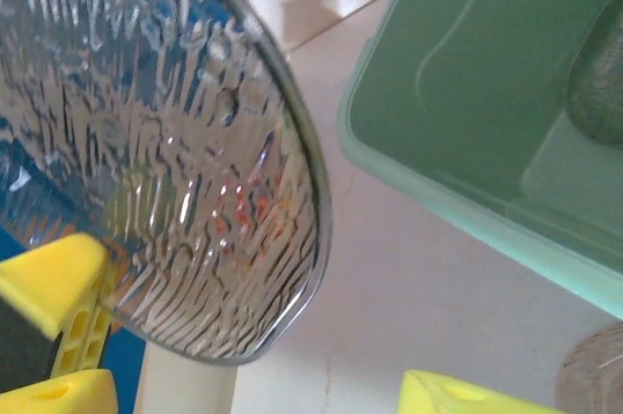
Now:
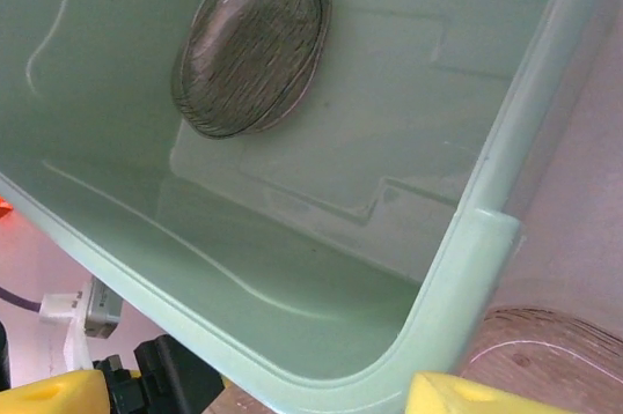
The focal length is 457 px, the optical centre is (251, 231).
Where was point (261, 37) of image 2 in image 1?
out of view
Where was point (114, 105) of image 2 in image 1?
[485, 115]
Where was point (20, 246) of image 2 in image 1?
hidden
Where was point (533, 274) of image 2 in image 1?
out of view
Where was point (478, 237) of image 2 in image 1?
out of view
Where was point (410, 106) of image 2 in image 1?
out of view
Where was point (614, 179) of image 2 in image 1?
out of view
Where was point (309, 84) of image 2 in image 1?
out of view
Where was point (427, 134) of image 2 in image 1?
out of view
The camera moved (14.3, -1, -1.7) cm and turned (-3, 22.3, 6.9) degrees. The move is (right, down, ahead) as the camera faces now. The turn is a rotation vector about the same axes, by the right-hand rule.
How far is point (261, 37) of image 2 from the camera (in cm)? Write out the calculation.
Match in image 1: out of view, so can't triangulate
Depth: about 38.3 cm
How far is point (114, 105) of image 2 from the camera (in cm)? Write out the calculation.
Match in image 1: (485, 115)
Lens distortion: small
Without the rotation = (485, 115) rotated by (3, -22.3, -6.9) degrees = (277, 88)
Shift in x = 277 - 114 = 163 px
Pixels from centre = 277 - 251 = 26 px
Depth = (focal length * move right - pixels from centre * move ahead) / shift = (457 * 14.3 - 26 * (-1.7)) / 163 = (6535.1 - (-44.2)) / 163 = 6579.3 / 163 = 40.4 cm
